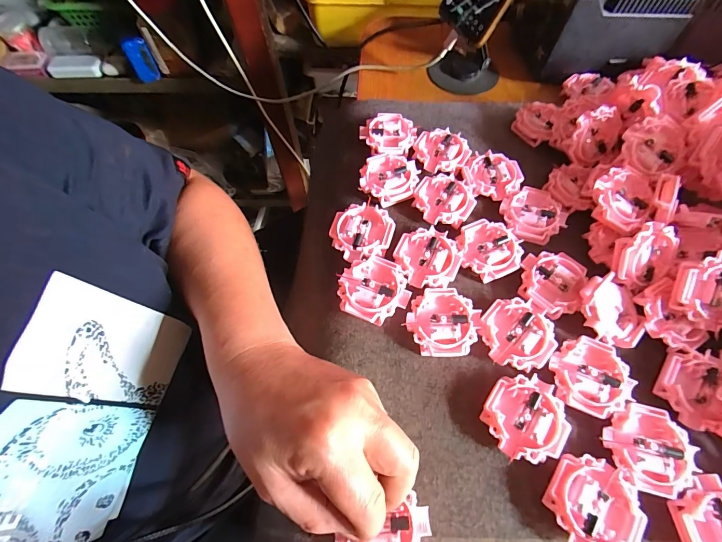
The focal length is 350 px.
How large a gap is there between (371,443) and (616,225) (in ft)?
0.875

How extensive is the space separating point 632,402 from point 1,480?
37.3 centimetres

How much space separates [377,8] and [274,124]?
0.865 feet

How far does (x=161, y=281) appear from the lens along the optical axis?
0.877 ft

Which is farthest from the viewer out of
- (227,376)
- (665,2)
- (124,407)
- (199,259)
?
(665,2)

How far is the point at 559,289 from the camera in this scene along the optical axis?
10.76 inches

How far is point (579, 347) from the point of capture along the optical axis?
250mm

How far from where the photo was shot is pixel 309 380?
0.651 feet

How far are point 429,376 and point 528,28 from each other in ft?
1.404

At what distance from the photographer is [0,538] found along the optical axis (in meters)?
0.184

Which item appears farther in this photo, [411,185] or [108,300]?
[411,185]

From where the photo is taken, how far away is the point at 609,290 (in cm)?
26.4

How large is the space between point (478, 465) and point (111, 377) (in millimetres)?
245

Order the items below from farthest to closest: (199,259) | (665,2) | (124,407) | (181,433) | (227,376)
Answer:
1. (665,2)
2. (181,433)
3. (199,259)
4. (124,407)
5. (227,376)

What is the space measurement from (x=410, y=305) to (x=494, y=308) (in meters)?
0.064

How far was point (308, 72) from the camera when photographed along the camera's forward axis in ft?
2.418

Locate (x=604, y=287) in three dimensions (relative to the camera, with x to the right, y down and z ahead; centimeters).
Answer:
(18.5, 1.3, 26.2)

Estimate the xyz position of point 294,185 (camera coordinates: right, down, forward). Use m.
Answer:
(-0.145, -0.189, 0.795)

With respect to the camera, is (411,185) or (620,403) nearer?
(620,403)

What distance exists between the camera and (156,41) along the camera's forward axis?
641 millimetres

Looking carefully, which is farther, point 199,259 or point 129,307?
point 199,259

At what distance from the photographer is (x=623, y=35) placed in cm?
37.4

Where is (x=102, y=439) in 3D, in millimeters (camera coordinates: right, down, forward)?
(-162, 106, 225)
